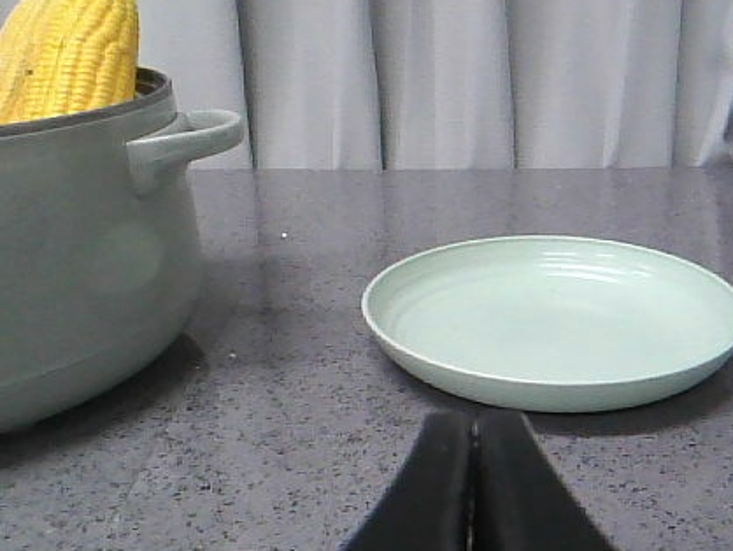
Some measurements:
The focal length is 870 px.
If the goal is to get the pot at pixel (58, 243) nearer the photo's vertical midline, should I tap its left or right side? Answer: left
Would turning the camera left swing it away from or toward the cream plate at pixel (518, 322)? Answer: away from
